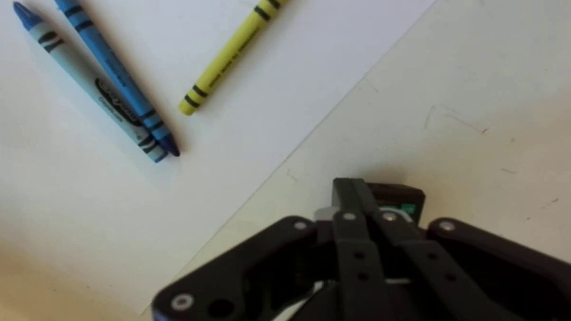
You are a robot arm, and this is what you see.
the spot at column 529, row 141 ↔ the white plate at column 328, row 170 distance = no white plate in this image
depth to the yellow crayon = 156 mm
